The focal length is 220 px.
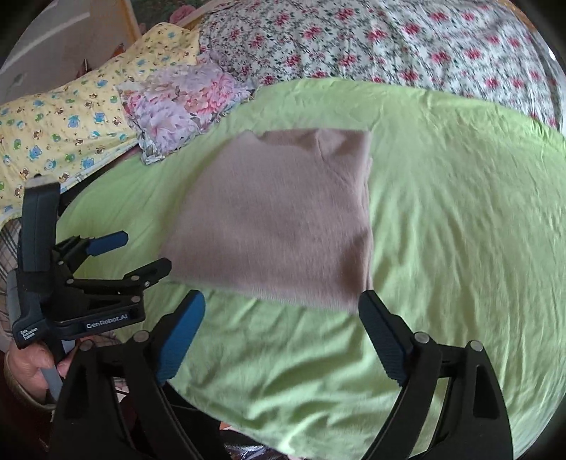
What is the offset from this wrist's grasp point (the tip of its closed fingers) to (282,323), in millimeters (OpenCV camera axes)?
(1, 35, 41)

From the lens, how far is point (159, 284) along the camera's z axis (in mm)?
213

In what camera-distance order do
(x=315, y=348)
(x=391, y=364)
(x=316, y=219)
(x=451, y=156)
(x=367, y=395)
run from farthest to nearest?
1. (x=451, y=156)
2. (x=316, y=219)
3. (x=315, y=348)
4. (x=367, y=395)
5. (x=391, y=364)

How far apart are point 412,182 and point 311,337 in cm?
22.5

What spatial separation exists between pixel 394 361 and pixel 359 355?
86mm

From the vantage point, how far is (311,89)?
460 millimetres

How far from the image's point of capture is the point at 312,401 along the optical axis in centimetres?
12.8

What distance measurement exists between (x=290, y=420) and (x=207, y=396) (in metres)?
0.075

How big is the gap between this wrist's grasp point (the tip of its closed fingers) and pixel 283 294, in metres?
0.033

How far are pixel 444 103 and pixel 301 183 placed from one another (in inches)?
17.81

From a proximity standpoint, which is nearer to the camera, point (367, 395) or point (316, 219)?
point (367, 395)

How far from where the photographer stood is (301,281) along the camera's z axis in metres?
0.163

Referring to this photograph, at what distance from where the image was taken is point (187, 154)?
17.25 inches

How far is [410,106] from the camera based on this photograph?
0.358 m

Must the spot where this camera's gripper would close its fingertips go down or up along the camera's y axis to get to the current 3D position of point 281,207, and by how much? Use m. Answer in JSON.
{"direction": "up", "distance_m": 0.063}

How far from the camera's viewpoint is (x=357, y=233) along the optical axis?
171mm

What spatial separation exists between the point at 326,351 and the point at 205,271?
122mm

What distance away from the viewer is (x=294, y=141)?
278mm

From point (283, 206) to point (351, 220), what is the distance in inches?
2.50

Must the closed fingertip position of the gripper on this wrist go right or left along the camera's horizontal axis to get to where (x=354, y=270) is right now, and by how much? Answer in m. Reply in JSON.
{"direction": "right", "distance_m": 0.055}

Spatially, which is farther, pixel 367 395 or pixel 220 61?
pixel 220 61

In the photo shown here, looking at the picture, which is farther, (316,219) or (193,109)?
(193,109)

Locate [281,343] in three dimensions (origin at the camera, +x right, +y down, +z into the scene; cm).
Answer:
(0.0, 8.5, 16.0)

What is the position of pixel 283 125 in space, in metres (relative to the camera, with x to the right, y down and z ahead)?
(0.007, -0.221, 0.398)

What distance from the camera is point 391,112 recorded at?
1.171 ft

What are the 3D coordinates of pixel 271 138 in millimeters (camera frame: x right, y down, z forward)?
(-14, -152, 316)

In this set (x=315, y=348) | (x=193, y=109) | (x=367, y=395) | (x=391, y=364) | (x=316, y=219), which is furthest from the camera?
(x=193, y=109)
